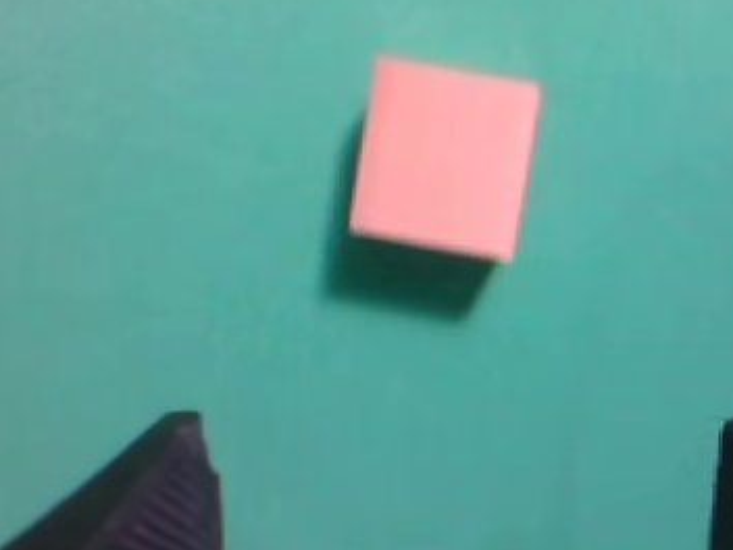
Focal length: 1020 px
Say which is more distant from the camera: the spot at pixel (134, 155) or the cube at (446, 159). The spot at pixel (134, 155).
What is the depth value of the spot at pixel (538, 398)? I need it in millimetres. Around 214 millimetres.
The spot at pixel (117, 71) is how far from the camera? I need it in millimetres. Around 213 millimetres.
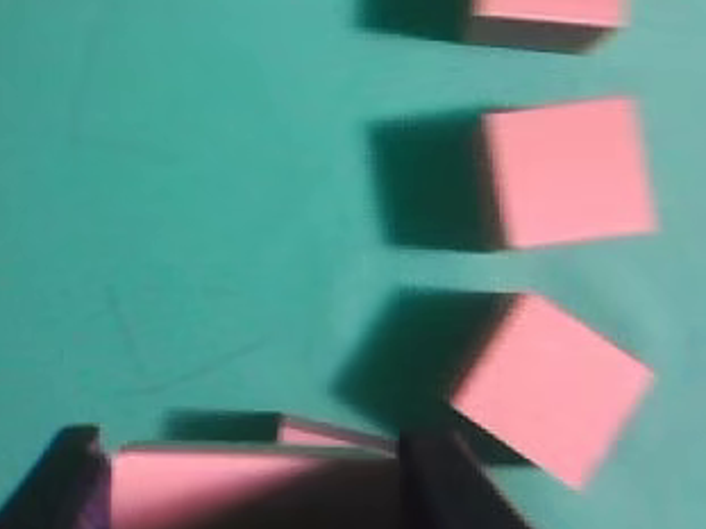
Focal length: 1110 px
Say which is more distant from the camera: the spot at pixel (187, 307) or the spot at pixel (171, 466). The spot at pixel (187, 307).
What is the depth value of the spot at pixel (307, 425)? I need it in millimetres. Around 267 millimetres.
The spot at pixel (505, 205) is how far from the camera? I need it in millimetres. Around 245 millimetres.
